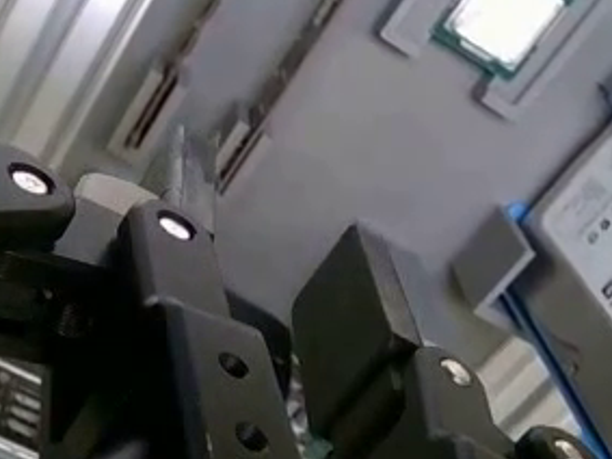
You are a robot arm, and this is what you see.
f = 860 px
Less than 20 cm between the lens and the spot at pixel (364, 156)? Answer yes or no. No
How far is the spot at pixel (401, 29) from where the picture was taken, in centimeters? 31.0
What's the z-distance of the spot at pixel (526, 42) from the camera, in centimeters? 31.5
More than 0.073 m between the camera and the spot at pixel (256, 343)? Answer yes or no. Yes
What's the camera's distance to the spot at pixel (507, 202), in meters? 0.358
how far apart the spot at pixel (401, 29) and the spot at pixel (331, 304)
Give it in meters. 0.186
